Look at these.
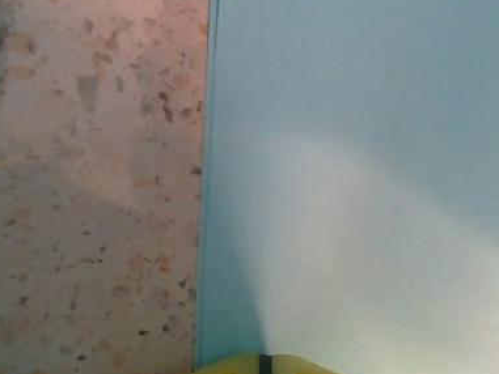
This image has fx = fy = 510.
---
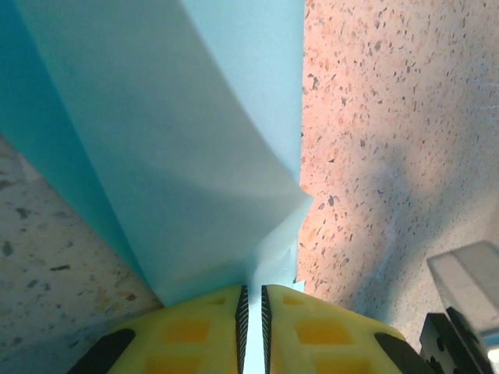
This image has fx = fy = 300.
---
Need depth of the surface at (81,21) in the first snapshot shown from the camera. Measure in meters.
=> 0.06 metres
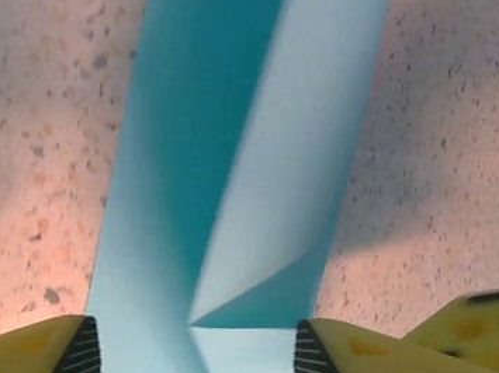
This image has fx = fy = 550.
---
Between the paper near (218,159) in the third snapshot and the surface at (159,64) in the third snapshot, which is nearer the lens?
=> the surface at (159,64) in the third snapshot
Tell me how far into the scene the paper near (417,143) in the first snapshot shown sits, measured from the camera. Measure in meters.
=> 0.10 metres
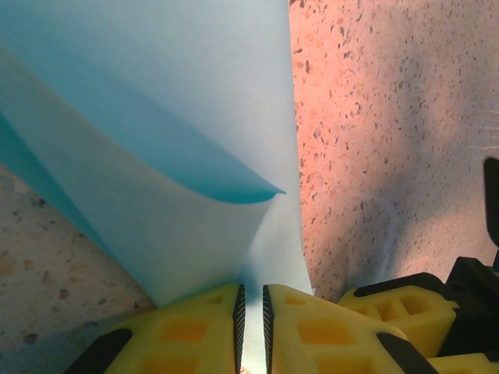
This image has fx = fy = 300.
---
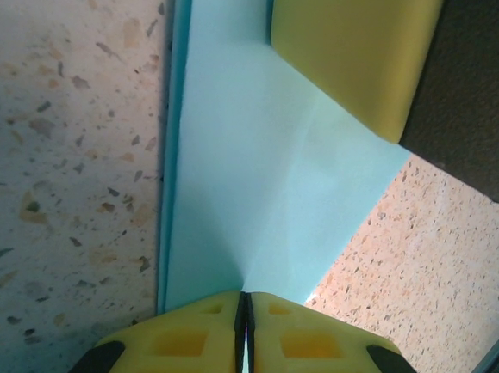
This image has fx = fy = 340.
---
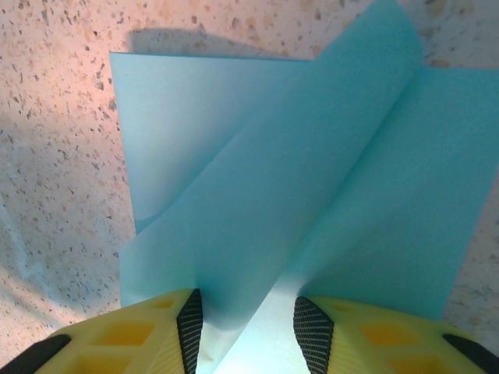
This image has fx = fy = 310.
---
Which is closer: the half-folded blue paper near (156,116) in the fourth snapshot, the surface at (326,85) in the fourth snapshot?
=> the half-folded blue paper near (156,116) in the fourth snapshot
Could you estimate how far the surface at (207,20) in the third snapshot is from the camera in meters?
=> 0.15 metres
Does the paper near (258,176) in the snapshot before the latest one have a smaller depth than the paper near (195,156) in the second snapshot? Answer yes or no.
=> no
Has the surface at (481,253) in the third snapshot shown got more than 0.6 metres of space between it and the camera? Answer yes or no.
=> no
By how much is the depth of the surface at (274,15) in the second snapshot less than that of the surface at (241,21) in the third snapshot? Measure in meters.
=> 0.08 metres
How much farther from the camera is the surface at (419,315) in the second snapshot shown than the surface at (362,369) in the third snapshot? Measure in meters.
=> 0.19 metres
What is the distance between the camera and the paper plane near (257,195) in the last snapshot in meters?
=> 0.08 metres
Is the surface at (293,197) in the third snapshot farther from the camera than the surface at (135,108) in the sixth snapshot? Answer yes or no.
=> yes
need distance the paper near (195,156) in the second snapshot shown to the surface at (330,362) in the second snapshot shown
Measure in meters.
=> 0.05 metres
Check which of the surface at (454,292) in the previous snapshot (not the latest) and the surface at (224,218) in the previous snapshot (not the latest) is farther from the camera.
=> the surface at (454,292) in the previous snapshot (not the latest)
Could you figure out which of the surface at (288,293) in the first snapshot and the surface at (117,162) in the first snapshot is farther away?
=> the surface at (288,293) in the first snapshot
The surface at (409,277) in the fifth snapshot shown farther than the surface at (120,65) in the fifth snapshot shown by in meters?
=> 0.10 metres
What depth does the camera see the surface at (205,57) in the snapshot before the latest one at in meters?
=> 0.07 metres
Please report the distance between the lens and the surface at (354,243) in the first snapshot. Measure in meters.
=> 0.10 metres
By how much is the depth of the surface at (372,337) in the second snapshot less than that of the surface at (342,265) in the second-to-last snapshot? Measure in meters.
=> 0.06 metres
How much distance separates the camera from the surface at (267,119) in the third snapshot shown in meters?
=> 0.17 metres
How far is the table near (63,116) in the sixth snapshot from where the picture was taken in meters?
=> 0.11 metres
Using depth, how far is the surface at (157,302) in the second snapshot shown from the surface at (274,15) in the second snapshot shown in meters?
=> 0.07 metres
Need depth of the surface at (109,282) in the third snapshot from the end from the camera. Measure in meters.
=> 0.07 metres
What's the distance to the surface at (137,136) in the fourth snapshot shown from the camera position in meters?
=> 0.06 metres
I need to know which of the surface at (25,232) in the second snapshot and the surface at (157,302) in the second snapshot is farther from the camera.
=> the surface at (157,302) in the second snapshot
